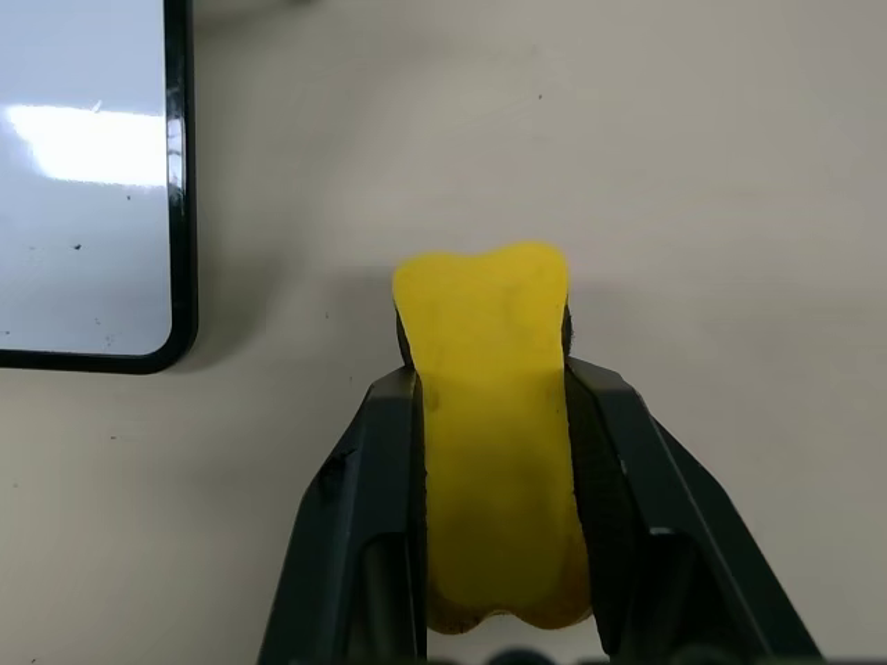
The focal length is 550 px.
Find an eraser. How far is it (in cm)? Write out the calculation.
Pixel: (491, 456)
Endpoints: (478, 254), (504, 612)
Size in the image = √((504 − 478)² + (612 − 254)²) = 359 px
Actual size ≈ 6.2 cm
Distance = focal length × actual size / size in the image = 550 × 6.2 / 359 = 9.5 cm
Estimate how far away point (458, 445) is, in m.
0.088
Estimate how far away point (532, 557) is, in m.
0.082
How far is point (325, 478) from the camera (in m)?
0.069
